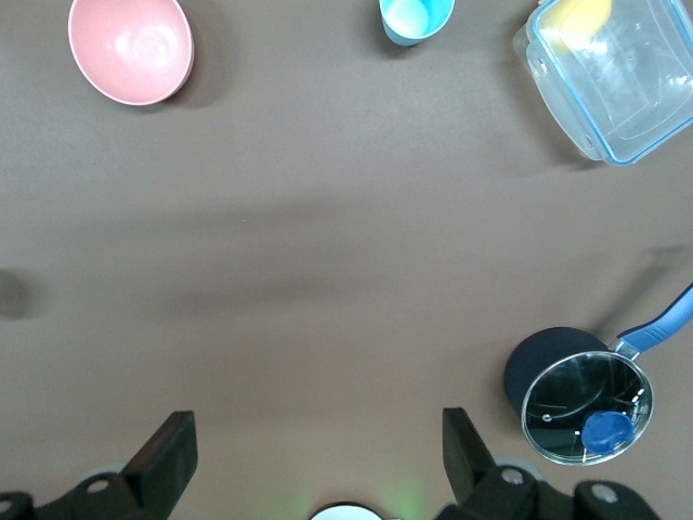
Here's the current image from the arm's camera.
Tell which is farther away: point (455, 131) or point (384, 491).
point (384, 491)
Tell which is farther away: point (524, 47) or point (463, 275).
point (463, 275)
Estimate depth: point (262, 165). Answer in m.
0.544m
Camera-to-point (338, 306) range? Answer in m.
0.594m
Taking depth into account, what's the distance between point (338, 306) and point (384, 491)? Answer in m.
0.331m
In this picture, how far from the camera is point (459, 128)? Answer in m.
0.529m
